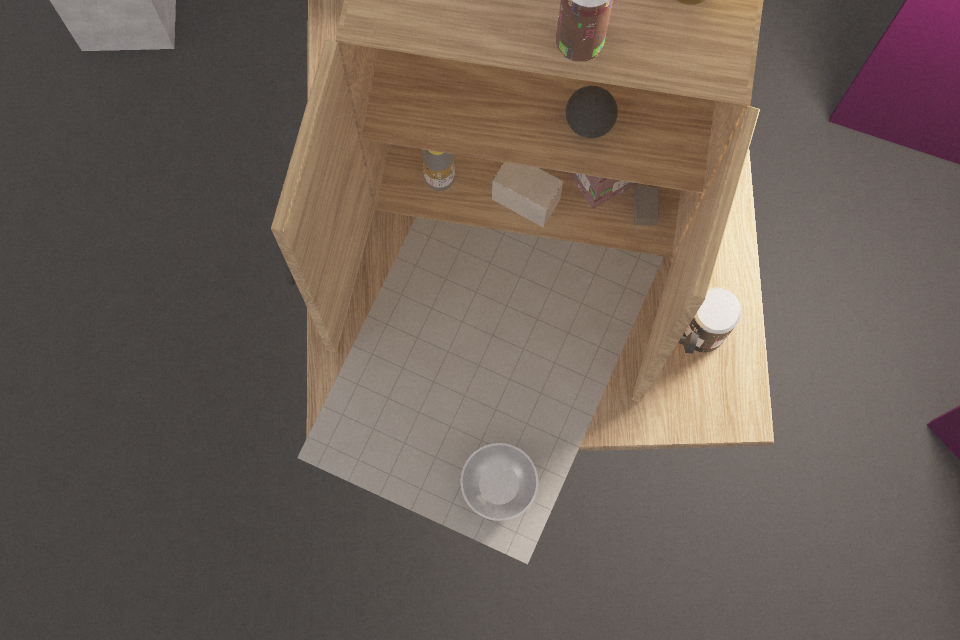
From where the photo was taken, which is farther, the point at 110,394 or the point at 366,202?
the point at 110,394

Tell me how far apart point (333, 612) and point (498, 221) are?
40.33 inches

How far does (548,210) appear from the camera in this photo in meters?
1.959

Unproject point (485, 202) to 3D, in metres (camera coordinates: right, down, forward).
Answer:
(0.008, -0.176, 2.020)

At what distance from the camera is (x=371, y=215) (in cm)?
200.0

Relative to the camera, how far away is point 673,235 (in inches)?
79.07

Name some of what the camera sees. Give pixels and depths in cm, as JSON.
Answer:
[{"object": "bottle", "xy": [438, 169], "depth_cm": 193.7}, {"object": "bowl", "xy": [499, 481], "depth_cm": 191.6}]

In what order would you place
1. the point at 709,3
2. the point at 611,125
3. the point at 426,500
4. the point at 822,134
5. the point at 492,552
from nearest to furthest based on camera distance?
1. the point at 709,3
2. the point at 611,125
3. the point at 426,500
4. the point at 492,552
5. the point at 822,134

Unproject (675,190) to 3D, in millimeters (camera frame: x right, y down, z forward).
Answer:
(294, -195, 2026)

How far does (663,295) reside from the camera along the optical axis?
1.950 meters

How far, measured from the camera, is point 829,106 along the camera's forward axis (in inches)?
115.68

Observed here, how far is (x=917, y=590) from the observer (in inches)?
105.49

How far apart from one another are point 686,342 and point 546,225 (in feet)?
1.342

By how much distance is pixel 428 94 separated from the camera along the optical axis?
1.761 meters

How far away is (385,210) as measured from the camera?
201.6 centimetres

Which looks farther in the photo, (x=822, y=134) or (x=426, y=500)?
(x=822, y=134)

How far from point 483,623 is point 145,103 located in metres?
1.326

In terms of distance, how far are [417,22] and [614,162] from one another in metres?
0.375
